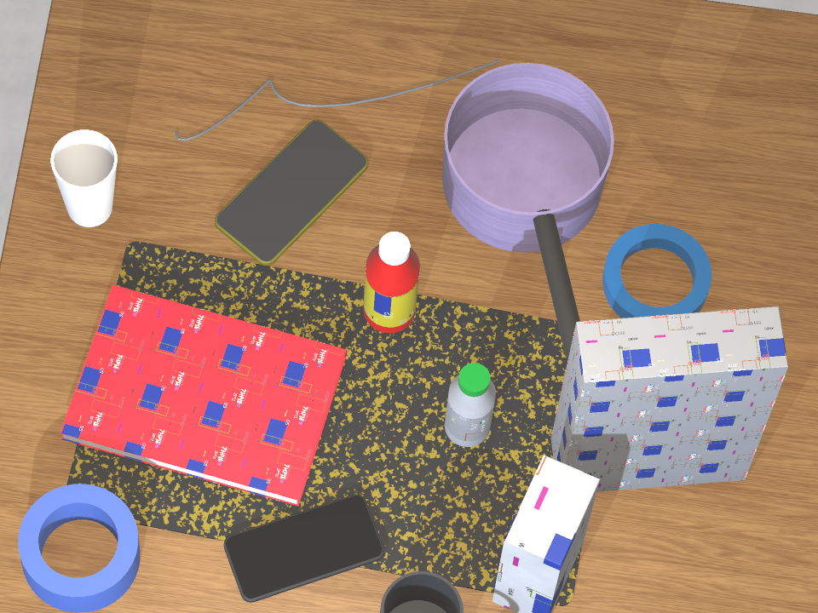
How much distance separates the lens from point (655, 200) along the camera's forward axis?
10.795ft

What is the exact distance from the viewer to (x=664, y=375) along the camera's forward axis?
289.1cm

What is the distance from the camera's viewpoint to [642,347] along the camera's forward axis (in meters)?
2.90

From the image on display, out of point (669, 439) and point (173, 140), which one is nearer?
point (669, 439)

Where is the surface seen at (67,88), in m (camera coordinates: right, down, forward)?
(-0.352, -0.226, 3.316)

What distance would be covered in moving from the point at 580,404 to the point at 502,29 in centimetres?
57.6

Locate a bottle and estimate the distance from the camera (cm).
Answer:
[469,406], 308.4 cm

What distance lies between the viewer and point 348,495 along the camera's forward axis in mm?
3147

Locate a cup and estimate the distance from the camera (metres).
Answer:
(85, 175), 3.247 metres

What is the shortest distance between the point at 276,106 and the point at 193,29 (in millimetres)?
125

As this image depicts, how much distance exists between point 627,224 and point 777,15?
29.6cm

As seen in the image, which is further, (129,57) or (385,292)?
(129,57)

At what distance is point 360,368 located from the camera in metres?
3.20

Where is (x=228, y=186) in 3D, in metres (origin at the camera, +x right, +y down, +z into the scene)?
(-0.184, -0.123, 3.278)

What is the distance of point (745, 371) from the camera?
2900mm

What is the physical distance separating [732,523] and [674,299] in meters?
0.24

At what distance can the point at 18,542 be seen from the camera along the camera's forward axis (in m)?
3.06

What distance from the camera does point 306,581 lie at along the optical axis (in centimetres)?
310.2
